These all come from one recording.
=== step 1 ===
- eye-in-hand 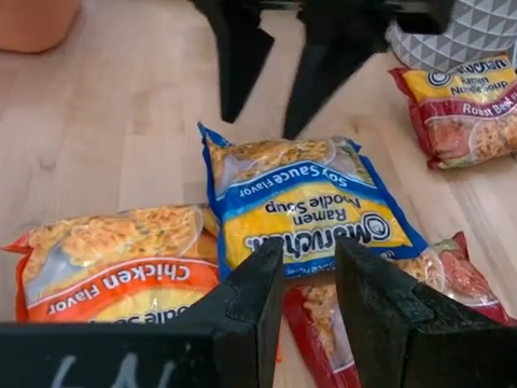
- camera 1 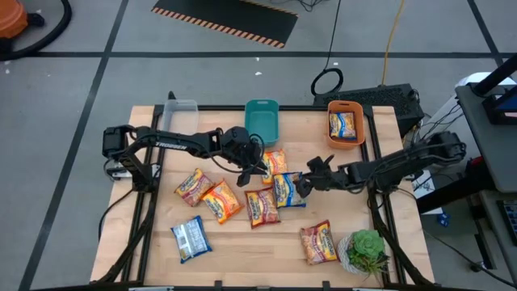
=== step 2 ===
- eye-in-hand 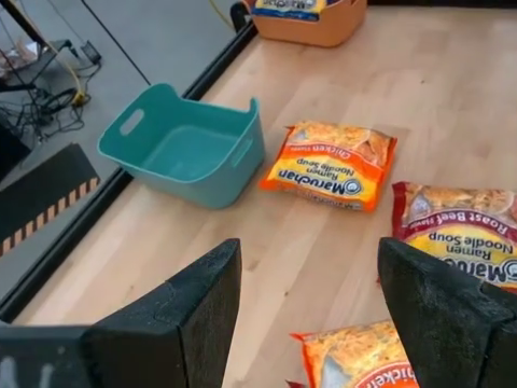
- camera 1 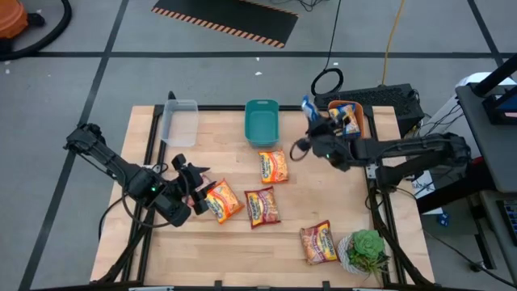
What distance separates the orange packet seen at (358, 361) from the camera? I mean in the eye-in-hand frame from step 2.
269 mm

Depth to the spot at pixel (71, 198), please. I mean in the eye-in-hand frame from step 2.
1868 mm

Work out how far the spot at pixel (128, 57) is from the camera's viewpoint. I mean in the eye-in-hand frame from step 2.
2610 mm

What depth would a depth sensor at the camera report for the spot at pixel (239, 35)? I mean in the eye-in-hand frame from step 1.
234 mm

